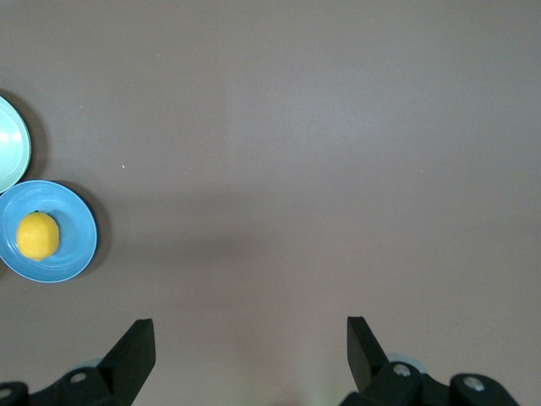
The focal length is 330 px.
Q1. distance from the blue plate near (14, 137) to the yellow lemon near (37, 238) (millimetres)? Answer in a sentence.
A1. I'd say 188 millimetres.

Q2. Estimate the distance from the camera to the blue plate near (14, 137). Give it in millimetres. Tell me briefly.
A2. About 585 millimetres from the camera.

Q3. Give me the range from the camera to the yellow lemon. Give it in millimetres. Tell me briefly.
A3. Maybe 574 millimetres.

